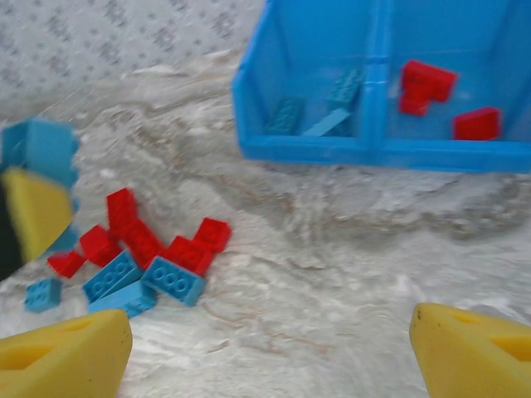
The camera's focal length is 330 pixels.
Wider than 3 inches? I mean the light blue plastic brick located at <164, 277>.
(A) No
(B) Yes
A
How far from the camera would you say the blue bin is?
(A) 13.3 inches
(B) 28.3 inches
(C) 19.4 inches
C
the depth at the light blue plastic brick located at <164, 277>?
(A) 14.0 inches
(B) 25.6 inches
A
